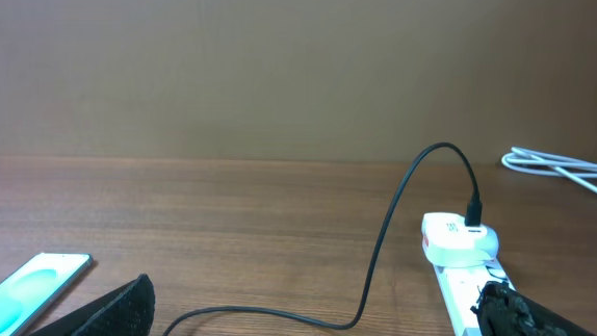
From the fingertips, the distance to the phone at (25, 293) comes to 15.0 inches.
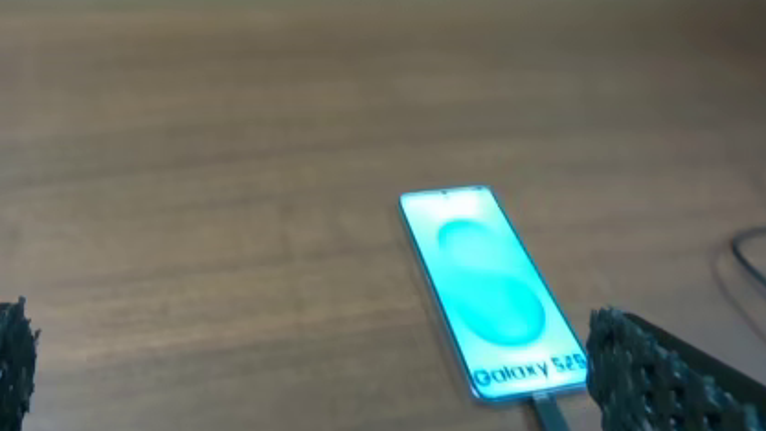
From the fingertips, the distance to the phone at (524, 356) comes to 10.4 inches.
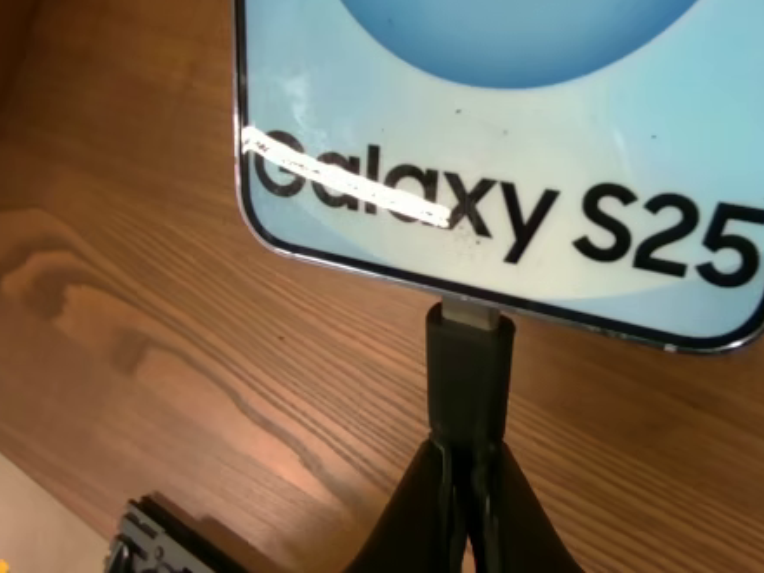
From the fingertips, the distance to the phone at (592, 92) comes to 2.5 inches.
